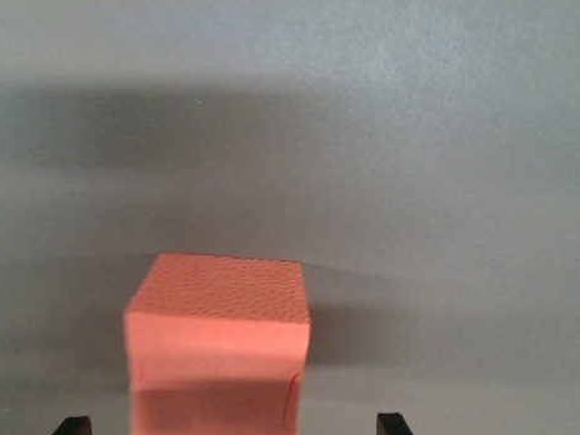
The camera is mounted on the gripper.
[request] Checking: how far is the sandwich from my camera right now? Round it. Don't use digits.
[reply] sandwich not found
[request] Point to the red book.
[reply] not in view
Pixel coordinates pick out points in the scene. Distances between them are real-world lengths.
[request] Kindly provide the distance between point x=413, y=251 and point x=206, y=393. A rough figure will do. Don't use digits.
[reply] one hundred two millimetres
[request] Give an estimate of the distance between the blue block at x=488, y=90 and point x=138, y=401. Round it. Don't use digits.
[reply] blue block not visible
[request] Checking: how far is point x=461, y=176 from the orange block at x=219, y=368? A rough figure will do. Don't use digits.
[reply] one hundred twenty-one millimetres
